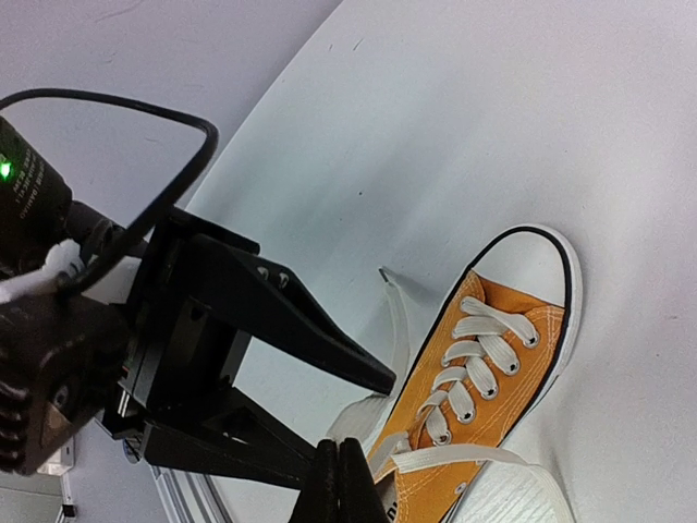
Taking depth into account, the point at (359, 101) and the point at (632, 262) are 32.9 cm apart.
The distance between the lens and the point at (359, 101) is 40.6 cm.
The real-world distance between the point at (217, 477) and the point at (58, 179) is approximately 33.5 cm.
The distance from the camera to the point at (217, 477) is 33.8 cm.
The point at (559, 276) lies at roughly 17.8 cm from the camera.
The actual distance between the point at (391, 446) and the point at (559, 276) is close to 12.6 cm.
